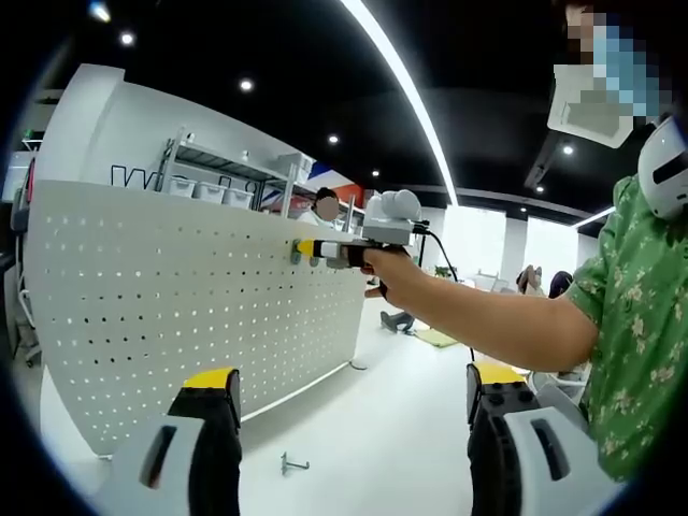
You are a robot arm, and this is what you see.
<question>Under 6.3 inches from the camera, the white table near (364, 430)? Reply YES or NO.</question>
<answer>NO</answer>
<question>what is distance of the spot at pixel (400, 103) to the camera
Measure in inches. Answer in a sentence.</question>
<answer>The distance from the camera to the spot at pixel (400, 103) is 90.6 inches.</answer>
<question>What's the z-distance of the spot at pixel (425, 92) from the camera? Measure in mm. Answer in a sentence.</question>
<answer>In this image, the depth of the spot at pixel (425, 92) is roughly 1955 millimeters.</answer>
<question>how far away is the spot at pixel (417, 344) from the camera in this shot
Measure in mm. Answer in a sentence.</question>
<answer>The spot at pixel (417, 344) is at a depth of 847 millimeters.</answer>
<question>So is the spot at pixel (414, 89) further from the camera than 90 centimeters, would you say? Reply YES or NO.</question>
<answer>YES</answer>
